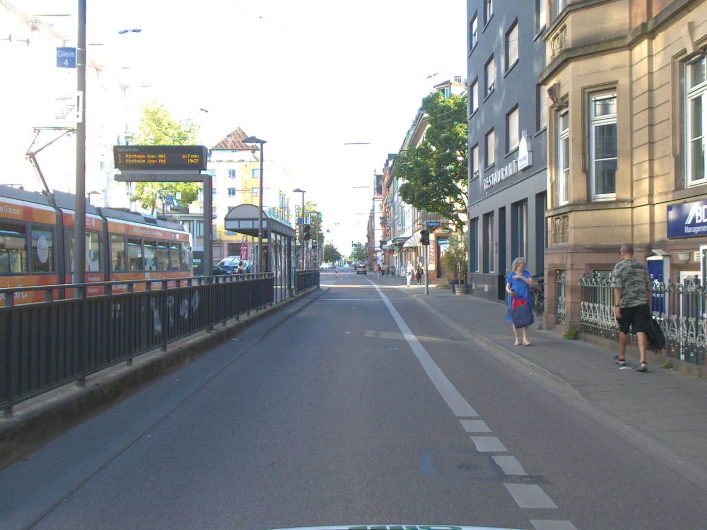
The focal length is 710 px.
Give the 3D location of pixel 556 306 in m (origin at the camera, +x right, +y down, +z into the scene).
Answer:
(4.56, 0.90, 15.95)

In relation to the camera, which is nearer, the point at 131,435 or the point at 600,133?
the point at 131,435

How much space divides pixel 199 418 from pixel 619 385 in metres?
5.09

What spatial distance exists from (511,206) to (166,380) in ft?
57.8

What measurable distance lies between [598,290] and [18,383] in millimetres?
11513

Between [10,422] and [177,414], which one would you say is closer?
[10,422]

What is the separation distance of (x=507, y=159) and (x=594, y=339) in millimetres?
12475

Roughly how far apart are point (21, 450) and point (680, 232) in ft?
34.7

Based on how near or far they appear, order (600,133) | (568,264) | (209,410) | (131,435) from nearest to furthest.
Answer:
1. (131,435)
2. (209,410)
3. (568,264)
4. (600,133)

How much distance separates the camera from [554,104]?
15929 millimetres

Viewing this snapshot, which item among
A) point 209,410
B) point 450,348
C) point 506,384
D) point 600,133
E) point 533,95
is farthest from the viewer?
point 533,95

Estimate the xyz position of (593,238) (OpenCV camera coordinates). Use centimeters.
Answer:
(480, -51, 1418)

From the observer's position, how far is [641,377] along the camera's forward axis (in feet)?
30.3

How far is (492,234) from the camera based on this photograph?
29.5 m

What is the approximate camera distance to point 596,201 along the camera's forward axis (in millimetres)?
14082

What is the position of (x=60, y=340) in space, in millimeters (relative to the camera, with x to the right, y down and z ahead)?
(-2489, 615, 6125)

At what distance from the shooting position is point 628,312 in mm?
10100

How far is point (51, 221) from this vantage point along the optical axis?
1872cm

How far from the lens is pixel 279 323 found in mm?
17444

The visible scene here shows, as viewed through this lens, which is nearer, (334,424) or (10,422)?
(10,422)

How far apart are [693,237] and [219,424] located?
27.7ft

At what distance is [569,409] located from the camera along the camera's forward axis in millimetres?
7949

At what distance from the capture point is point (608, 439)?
6.58 m
